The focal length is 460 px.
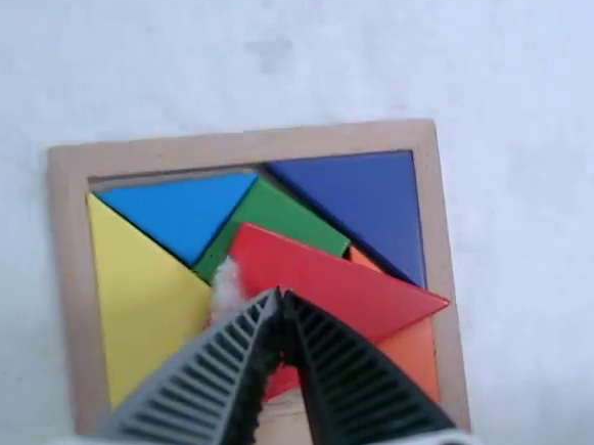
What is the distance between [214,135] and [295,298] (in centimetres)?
5.8

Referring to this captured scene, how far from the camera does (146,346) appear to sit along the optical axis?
0.13 meters

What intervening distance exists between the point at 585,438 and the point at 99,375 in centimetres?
16.1

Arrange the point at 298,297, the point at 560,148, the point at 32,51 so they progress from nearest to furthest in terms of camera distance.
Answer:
the point at 298,297
the point at 32,51
the point at 560,148

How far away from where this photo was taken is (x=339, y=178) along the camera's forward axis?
0.14 metres

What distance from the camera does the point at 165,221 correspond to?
5.38 inches

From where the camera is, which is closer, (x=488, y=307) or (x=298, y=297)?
(x=298, y=297)

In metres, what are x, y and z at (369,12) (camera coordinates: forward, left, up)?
(0.154, -0.024, 0.070)

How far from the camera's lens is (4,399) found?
0.441ft

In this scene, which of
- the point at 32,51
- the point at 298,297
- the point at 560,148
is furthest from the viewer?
the point at 560,148

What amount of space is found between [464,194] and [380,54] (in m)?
0.06

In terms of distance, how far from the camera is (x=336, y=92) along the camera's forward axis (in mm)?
152

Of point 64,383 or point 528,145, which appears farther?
point 528,145

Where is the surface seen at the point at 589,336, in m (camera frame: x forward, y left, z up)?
(0.159, -0.102, -0.040)

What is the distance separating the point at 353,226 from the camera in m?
0.14

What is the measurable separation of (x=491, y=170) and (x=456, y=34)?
48mm

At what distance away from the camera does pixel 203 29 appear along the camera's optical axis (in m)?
0.15

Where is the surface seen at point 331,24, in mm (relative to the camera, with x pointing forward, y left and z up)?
(153, -11, 65)

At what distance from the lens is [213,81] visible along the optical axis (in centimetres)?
14.7

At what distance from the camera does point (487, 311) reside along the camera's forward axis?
0.509ft

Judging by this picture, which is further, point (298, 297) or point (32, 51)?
point (32, 51)

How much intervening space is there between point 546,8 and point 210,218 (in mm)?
139

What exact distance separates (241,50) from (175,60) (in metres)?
0.02
